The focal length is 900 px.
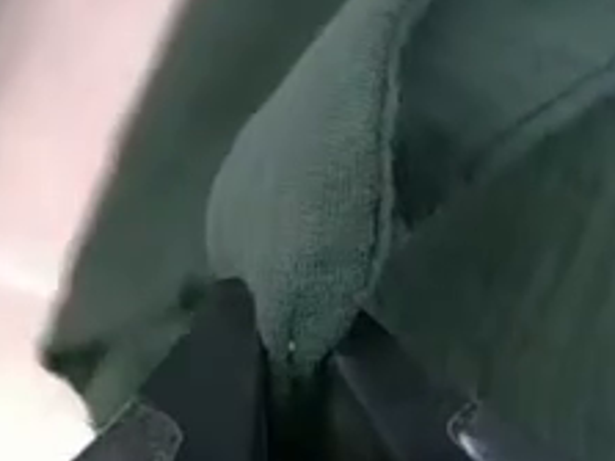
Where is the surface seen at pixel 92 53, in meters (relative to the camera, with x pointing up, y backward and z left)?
(0.073, -0.360, 0.090)

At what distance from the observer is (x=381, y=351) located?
0.288 ft

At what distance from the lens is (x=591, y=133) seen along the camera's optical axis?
0.251m

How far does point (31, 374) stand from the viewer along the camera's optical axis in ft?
1.117

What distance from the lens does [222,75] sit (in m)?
0.304

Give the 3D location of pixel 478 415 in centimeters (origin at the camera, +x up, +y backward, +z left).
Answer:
(-1.5, -7.5, -1.3)

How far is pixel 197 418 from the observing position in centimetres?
7.1

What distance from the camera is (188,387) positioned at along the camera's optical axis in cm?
7.8

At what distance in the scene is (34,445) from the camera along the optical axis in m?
0.329

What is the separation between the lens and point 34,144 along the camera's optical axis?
362 mm

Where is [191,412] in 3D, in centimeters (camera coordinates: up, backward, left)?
(-1.5, -7.3, 1.0)

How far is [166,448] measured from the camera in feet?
0.219
